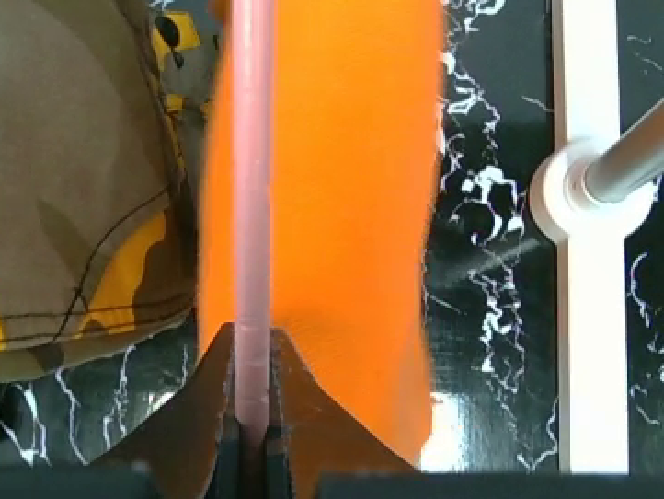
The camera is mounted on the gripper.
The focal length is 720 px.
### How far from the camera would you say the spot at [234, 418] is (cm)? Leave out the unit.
9.7

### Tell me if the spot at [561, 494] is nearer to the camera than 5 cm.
Yes

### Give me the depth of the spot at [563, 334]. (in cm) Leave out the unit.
39.6

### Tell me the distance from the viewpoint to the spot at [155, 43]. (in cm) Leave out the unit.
38.4

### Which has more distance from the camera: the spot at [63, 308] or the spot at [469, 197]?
spot at [469, 197]

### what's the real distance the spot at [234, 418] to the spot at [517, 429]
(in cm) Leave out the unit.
33.2

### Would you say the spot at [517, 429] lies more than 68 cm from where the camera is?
No

